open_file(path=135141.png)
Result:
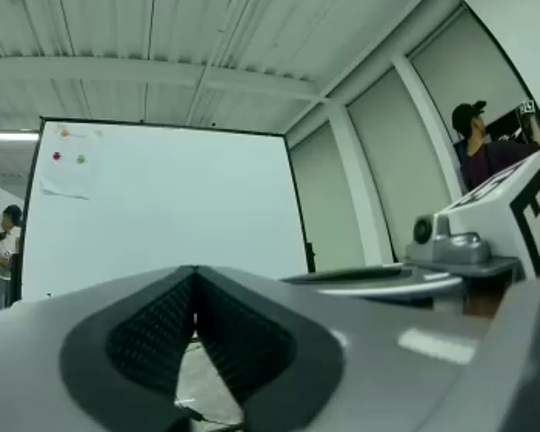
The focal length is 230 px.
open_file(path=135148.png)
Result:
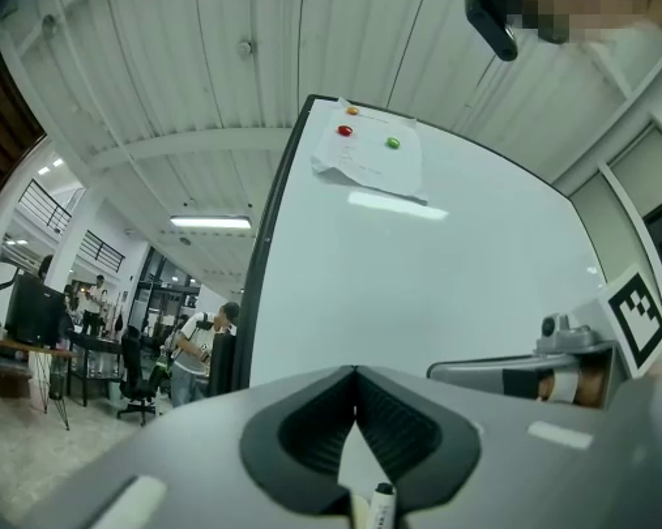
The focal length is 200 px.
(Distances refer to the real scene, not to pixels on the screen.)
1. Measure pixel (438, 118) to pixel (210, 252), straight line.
11.4 feet
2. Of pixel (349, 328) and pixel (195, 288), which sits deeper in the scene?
pixel (195, 288)
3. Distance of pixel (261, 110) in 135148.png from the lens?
4.3 feet
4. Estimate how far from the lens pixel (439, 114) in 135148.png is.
3.8 feet
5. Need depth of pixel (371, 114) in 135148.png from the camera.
1.2 feet
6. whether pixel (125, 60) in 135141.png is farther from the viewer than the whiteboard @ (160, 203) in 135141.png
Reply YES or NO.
YES
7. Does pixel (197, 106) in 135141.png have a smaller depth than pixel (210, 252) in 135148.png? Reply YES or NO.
YES
